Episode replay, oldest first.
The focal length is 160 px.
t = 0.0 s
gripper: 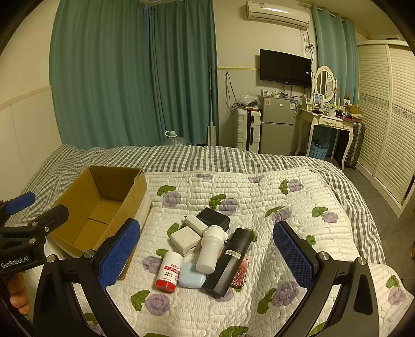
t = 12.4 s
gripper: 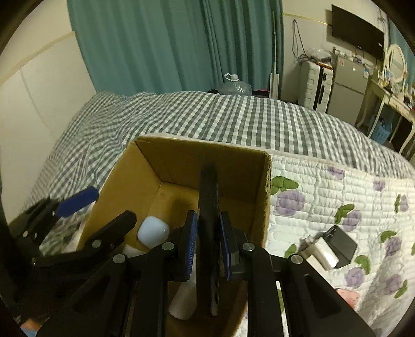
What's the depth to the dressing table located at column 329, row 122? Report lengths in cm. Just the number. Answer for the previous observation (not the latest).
142
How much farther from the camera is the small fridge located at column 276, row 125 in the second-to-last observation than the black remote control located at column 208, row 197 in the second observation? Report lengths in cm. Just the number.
154
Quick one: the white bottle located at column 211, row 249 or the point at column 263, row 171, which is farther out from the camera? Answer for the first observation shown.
point at column 263, row 171
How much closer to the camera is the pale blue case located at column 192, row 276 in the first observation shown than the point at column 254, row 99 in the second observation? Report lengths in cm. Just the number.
15
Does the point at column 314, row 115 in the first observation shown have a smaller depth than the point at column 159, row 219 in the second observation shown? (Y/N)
N
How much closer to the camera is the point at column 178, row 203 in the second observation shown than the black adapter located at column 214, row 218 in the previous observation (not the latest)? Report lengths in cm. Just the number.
7
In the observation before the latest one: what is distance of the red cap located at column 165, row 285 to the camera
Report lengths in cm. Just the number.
21
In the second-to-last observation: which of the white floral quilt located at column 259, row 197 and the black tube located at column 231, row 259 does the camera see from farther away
white floral quilt
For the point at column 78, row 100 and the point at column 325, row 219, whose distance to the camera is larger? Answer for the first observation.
point at column 78, row 100
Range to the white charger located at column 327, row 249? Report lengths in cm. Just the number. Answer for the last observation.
16
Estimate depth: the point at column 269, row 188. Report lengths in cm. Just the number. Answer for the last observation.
14
